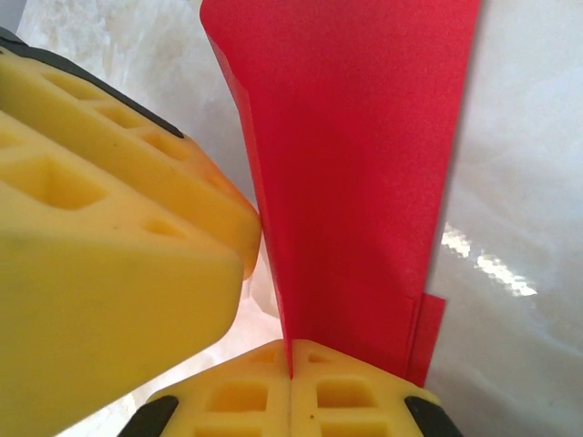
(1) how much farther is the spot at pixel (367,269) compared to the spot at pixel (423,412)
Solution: ~3.1 cm
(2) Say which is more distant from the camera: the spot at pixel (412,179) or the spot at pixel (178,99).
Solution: the spot at pixel (178,99)
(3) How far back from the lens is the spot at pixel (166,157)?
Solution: ~7.0 cm
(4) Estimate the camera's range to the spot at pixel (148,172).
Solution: ~6.5 cm
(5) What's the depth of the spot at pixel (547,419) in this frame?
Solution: ~6.4 cm
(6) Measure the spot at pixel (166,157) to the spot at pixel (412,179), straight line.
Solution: ~5.5 cm
